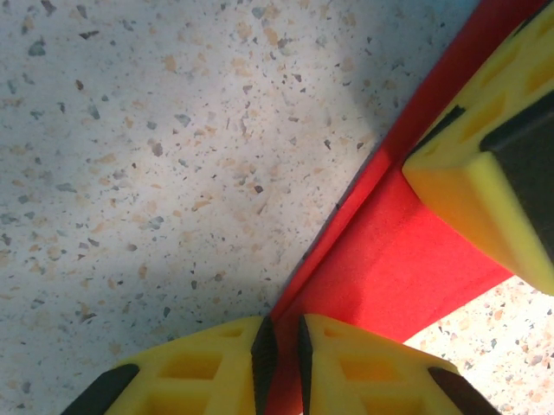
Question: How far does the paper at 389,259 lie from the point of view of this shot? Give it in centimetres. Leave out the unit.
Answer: 9.3

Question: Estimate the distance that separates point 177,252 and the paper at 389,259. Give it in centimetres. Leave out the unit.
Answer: 5.7

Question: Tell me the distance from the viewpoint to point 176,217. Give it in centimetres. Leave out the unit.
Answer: 8.6

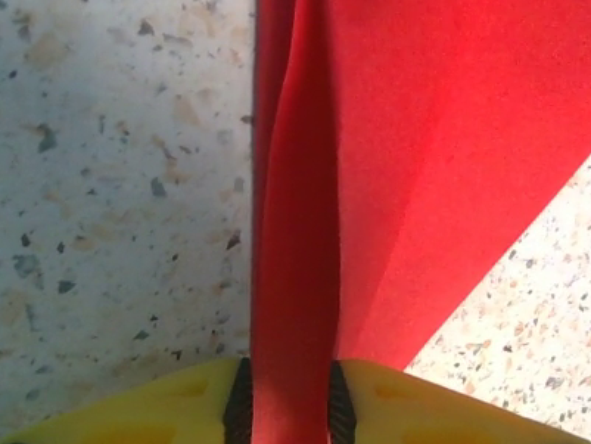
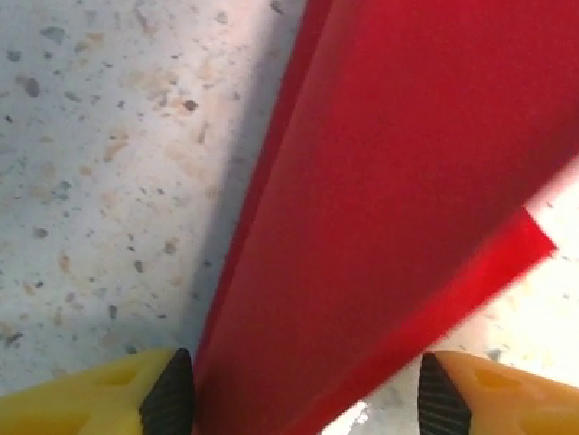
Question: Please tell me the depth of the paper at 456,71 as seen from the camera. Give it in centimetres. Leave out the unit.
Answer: 8.0

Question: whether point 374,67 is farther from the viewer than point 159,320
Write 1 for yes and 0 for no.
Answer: 0

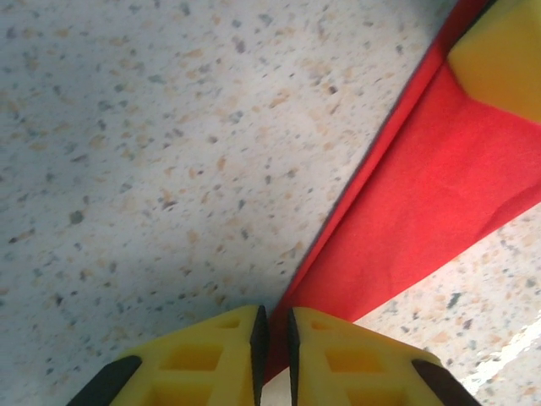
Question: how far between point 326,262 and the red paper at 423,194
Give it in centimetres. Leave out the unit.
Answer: 3.4

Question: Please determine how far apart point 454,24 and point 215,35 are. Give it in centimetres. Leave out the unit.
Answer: 6.6

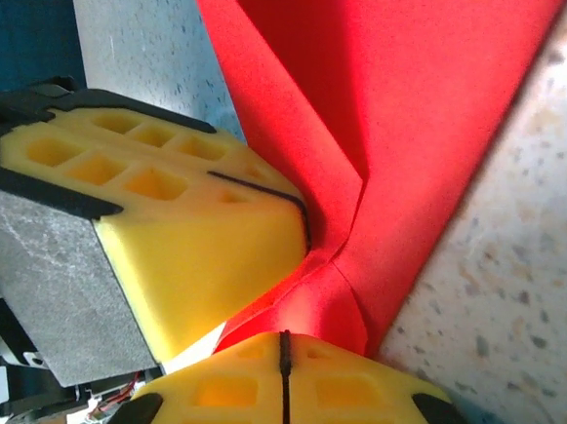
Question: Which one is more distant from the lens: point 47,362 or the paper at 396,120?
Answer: point 47,362

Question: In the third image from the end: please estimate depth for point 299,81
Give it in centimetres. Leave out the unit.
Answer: 9.2

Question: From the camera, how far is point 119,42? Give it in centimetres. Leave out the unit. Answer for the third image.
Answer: 9.3

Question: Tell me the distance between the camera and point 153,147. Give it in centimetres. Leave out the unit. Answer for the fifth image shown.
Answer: 8.6

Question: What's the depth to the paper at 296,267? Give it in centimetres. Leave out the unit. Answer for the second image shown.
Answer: 10.0

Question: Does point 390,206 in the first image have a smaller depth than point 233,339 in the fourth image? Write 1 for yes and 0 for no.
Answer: 0

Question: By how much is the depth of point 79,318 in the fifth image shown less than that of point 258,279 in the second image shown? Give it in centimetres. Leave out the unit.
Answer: 2.3

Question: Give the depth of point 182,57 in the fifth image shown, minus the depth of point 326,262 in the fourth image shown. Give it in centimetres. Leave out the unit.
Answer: 6.4

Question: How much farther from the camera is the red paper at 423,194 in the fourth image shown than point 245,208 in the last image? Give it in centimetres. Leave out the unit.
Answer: 2.0

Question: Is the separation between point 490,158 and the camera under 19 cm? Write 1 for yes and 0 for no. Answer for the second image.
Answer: 1

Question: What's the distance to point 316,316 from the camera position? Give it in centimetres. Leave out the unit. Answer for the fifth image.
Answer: 9.0

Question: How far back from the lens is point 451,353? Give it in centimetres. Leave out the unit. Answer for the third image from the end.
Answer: 8.7

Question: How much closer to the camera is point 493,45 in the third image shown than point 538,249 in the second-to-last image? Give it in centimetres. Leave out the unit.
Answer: 2.1

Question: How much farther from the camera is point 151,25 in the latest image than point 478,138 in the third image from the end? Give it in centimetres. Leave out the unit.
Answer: 11.1

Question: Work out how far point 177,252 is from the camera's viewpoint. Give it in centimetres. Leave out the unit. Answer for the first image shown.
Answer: 8.7

